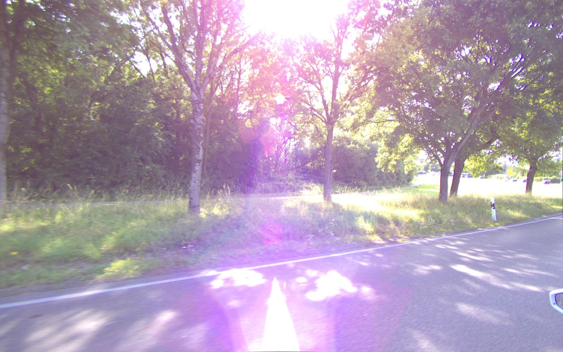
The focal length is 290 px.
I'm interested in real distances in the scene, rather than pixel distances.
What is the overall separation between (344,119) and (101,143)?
755 inches

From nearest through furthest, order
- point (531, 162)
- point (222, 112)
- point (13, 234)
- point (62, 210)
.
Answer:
1. point (13, 234)
2. point (62, 210)
3. point (222, 112)
4. point (531, 162)

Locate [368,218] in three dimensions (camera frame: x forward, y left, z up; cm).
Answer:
(1017, -300, -135)

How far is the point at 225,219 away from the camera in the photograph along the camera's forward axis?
25.1 feet

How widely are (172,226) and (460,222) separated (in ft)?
33.0

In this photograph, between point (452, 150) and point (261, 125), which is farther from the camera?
point (261, 125)

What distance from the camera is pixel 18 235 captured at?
557cm

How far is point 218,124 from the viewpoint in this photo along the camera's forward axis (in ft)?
78.9

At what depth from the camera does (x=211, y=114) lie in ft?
80.3

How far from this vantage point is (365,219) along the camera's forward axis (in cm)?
992

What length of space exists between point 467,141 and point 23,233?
19.7m

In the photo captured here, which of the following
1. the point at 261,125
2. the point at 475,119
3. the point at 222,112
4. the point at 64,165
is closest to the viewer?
the point at 64,165

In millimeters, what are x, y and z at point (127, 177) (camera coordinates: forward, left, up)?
(16728, 9069, 12)

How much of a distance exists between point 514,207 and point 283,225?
1419cm

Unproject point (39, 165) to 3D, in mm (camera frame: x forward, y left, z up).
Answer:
(15007, 12677, 653)

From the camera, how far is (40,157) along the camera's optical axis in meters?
15.0

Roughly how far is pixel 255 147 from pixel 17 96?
49.0ft

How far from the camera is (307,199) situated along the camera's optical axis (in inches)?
626

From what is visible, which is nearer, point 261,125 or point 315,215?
point 315,215

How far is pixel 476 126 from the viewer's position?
672 inches

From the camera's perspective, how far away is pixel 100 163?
16.3 meters

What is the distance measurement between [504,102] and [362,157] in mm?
23056

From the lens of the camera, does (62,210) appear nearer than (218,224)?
No
